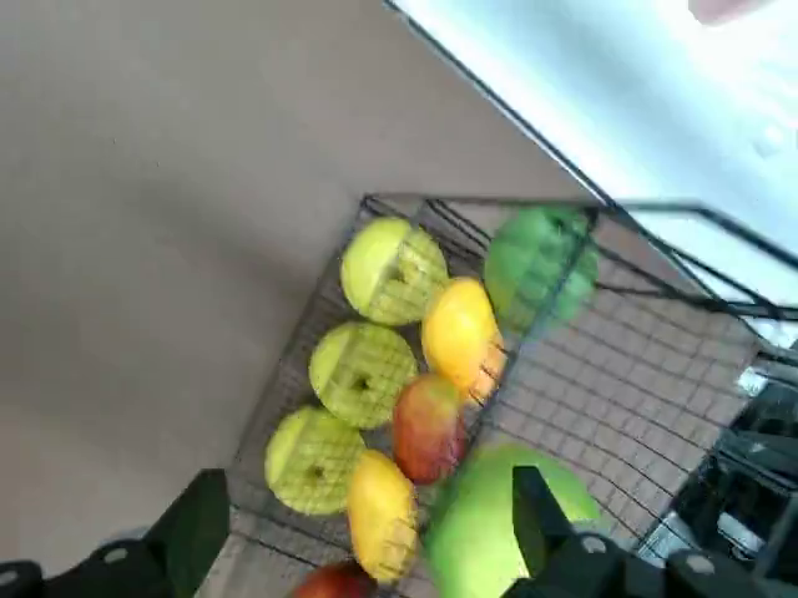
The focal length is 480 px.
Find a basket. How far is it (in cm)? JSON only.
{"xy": [616, 383], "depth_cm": 62.2}
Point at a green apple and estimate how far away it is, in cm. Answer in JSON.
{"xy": [394, 273], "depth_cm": 47.3}
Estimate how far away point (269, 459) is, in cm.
50.8
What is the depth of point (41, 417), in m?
0.545
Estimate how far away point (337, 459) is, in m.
0.493
